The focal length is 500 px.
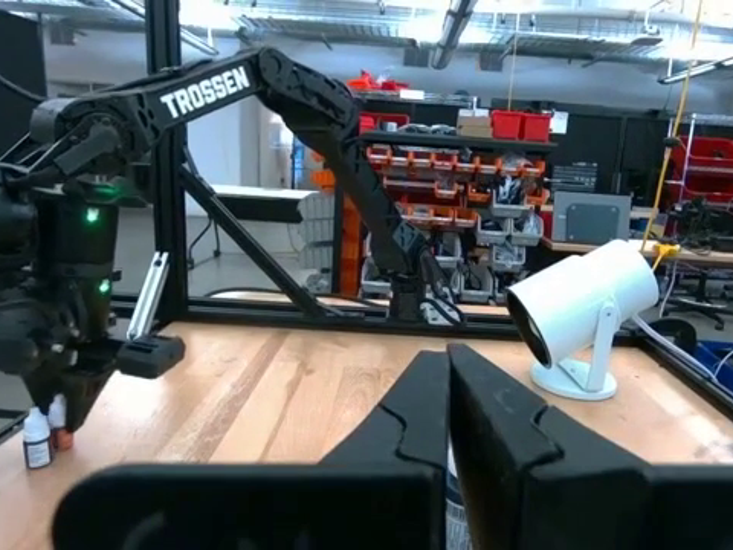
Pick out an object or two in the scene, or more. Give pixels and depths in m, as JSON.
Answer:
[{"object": "red-tinted bottle", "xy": [64, 440], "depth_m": 0.442}]

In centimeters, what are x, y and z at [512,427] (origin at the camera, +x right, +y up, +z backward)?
(2.0, -2.1, -6.7)

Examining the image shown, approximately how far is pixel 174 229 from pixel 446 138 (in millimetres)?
1748

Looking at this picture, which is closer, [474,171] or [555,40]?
[474,171]

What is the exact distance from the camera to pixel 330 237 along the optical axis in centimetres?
281.5

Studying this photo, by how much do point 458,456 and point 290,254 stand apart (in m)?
3.532

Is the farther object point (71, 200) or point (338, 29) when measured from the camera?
point (338, 29)

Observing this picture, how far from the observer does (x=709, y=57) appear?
429.8 centimetres

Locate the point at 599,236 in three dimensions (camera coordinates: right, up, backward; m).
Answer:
(1.067, 0.178, -2.201)

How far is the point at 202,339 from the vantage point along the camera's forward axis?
711 mm

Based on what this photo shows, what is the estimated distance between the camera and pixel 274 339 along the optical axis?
0.721m

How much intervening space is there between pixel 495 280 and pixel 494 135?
67.5 centimetres

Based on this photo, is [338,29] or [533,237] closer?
[533,237]

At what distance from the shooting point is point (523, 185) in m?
2.252

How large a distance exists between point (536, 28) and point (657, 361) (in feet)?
14.900

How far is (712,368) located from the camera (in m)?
2.309

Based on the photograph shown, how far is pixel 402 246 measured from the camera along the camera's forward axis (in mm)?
709

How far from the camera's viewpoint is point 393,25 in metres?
4.545
